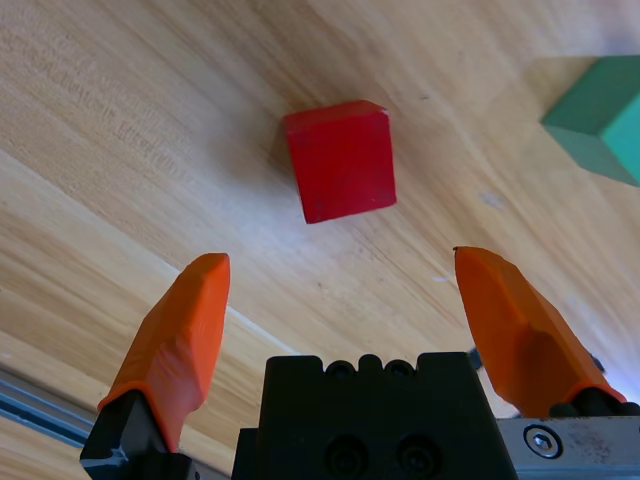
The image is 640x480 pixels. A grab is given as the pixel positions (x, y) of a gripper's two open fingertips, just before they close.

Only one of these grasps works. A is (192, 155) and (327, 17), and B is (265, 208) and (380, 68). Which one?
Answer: B

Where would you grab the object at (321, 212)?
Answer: [[267, 168], [398, 139]]

